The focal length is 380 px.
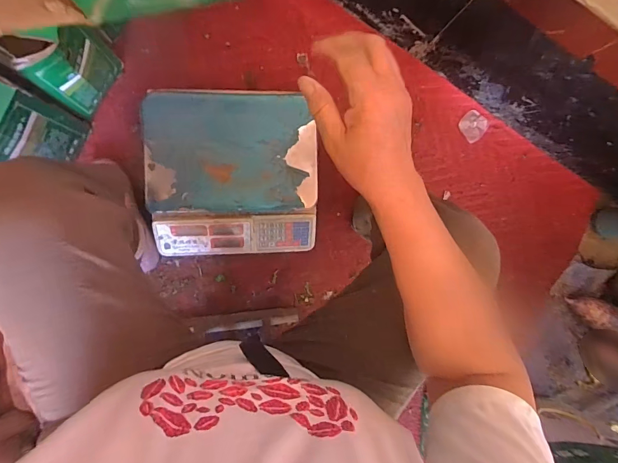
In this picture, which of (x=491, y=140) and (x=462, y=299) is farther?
(x=491, y=140)

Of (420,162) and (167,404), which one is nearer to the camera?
(167,404)

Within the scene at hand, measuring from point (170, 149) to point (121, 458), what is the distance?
0.57 metres

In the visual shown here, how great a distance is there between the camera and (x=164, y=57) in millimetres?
793

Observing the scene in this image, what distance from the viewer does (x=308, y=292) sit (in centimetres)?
83.2

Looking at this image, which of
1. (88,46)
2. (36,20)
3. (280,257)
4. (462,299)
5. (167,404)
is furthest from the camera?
(280,257)

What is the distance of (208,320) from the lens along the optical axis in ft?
2.63

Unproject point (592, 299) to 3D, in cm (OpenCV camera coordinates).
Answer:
(67.3, 16.3, 89.5)

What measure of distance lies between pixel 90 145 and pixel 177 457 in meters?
0.71

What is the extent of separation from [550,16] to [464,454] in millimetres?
629

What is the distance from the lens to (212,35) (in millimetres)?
788

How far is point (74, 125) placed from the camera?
71.7 cm

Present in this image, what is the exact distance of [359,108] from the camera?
28.5 cm

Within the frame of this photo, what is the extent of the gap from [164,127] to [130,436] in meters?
0.57

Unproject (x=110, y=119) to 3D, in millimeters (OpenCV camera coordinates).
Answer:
(-414, -233, 785)

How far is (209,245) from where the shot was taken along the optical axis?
2.530 ft

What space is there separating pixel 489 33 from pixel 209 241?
662 millimetres

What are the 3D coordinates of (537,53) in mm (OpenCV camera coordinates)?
(400, -312, 659)

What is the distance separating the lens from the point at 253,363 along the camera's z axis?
15.73 inches

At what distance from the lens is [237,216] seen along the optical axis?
2.430 feet

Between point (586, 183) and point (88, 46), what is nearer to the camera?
point (88, 46)

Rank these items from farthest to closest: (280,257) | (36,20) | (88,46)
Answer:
(280,257)
(88,46)
(36,20)

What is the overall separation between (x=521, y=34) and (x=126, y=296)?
0.74 meters
